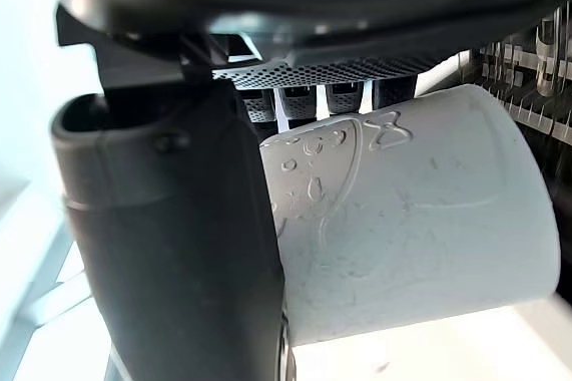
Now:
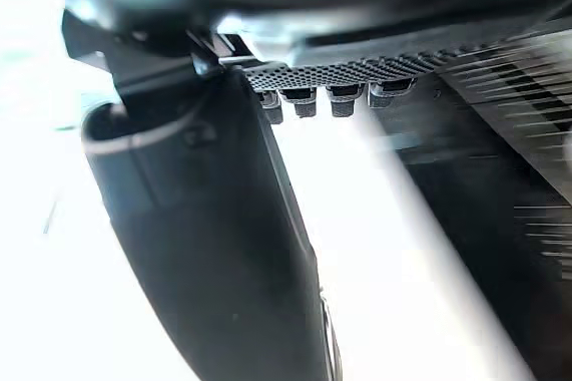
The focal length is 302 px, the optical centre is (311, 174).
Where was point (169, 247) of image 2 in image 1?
on the gripper
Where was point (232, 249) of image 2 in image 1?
on the gripper
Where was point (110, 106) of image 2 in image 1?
on the gripper
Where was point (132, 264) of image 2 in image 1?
on the gripper
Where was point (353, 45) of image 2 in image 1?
on the gripper
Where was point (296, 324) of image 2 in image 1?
on the gripper
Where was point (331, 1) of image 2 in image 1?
on the gripper
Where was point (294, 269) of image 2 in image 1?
on the gripper
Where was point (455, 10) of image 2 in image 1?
on the gripper
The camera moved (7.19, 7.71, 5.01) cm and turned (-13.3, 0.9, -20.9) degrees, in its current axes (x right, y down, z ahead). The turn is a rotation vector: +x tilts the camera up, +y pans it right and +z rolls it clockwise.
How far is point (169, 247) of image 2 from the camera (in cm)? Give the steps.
Same point in image 1: it moves with the camera, so can't triangulate
Depth ≈ 5.3 cm
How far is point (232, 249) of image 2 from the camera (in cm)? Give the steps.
Same point in image 1: it moves with the camera, so can't triangulate
Depth ≈ 5.5 cm
